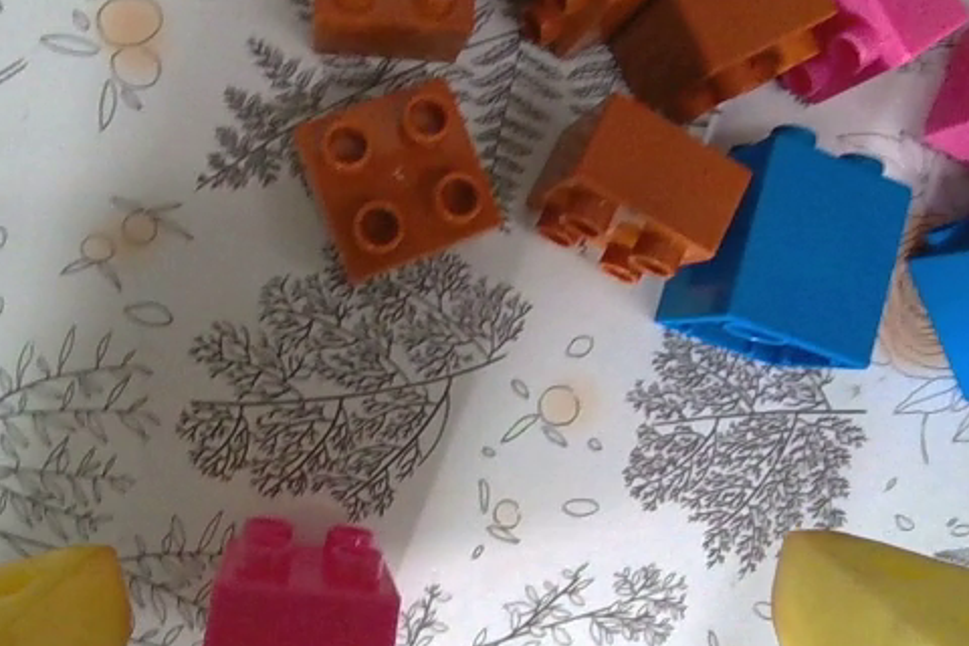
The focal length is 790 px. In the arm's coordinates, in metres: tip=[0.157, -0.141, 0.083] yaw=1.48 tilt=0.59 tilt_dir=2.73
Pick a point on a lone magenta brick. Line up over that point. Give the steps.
Lone magenta brick: at (295, 612)
Going straight down, the gripper lands at: (376, 491)
Gap right in the picture ≈ -0.018 m
Gap up in the picture ≈ -0.015 m
Picture right, in the arm's axes = (cos(yaw), sin(yaw)) = (cos(1.48), sin(1.48)) = (0.091, 0.996)
Picture up, in the arm's axes = (-sin(yaw), cos(yaw)) = (-0.996, 0.091)
Move = gap right * picture right + gap up * picture up = -0.018 * (0.091, 0.996) + (-0.015) * (-0.996, 0.091) = (0.013, -0.019) m
New position = tip + move = (0.157, -0.141) + (0.013, -0.019) = (0.170, -0.160) m
Length of the move = sqrt(0.013^2 + (-0.019)^2) = 0.023 m
Already lined up (within 0.02 m)? 0.023 >= 0.02, so no
